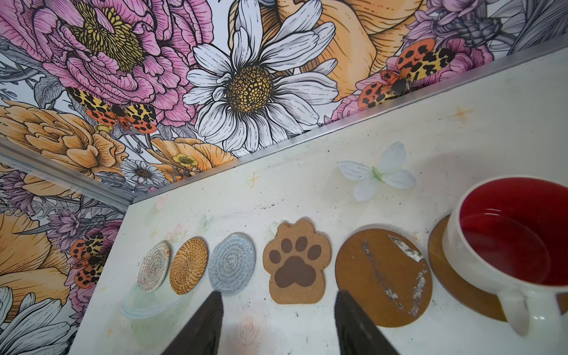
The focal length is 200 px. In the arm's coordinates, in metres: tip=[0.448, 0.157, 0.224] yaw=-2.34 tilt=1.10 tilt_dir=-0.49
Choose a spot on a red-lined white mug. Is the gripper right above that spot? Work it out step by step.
Red-lined white mug: at (506, 234)
Spot straight below the gripper: (356, 313)
Gap right in the image ~ 0.171 m
Gap up in the image ~ 0.064 m
Image right, in the arm's axes = (cos(yaw), sin(yaw)) = (cos(-2.34), sin(-2.34)) = (-0.696, -0.718)
Image up, in the arm's axes = (-sin(yaw), cos(yaw)) = (0.718, -0.696)
Move = gap right * image right + gap up * image up = 0.171 * (-0.696, -0.718) + 0.064 * (0.718, -0.696) = (-0.073, -0.167) m
Goal = tip + move = (0.448, 0.157) + (-0.073, -0.167) = (0.375, -0.010) m
Length of the move = sqrt((-0.073)**2 + (-0.167)**2) = 0.182 m
Lined up (within 0.02 m)? 0.182 >= 0.02, so no
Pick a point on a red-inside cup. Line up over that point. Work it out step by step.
Red-inside cup: at (513, 212)
Spot straight below the gripper: (356, 313)
Gap right in the image ~ 0.177 m
Gap up in the image ~ 0.078 m
Image right, in the arm's axes = (cos(yaw), sin(yaw)) = (cos(-2.34), sin(-2.34)) = (-0.696, -0.718)
Image up, in the arm's axes = (-sin(yaw), cos(yaw)) = (0.718, -0.696)
Move = gap right * image right + gap up * image up = 0.177 * (-0.696, -0.718) + 0.078 * (0.718, -0.696) = (-0.067, -0.181) m
Goal = tip + move = (0.448, 0.157) + (-0.067, -0.181) = (0.381, -0.024) m
Length of the move = sqrt((-0.067)**2 + (-0.181)**2) = 0.193 m
Lined up to begin with (within 0.02 m)? 0.193 >= 0.02, so no
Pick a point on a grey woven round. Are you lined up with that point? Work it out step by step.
Grey woven round: at (233, 255)
Spot straight below the gripper: (356, 313)
Gap right in the image ~ -0.204 m
Gap up in the image ~ 0.092 m
Image right, in the arm's axes = (cos(yaw), sin(yaw)) = (cos(-2.34), sin(-2.34)) = (-0.696, -0.718)
Image up, in the arm's axes = (-sin(yaw), cos(yaw)) = (0.718, -0.696)
Move = gap right * image right + gap up * image up = -0.204 * (-0.696, -0.718) + 0.092 * (0.718, -0.696) = (0.208, 0.082) m
Goal = tip + move = (0.448, 0.157) + (0.208, 0.082) = (0.656, 0.239) m
Length of the move = sqrt(0.208**2 + 0.082**2) = 0.224 m
Lined up (within 0.02 m)? 0.224 >= 0.02, so no
